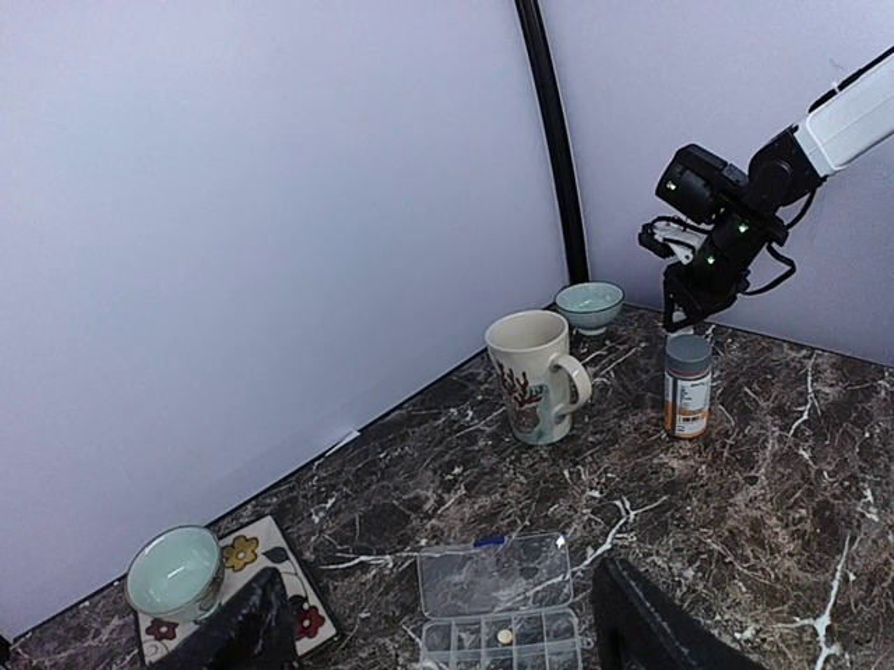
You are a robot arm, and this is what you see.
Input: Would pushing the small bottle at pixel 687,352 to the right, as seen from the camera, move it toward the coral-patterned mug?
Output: no
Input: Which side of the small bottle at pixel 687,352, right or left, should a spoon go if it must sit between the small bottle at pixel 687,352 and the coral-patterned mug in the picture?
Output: left
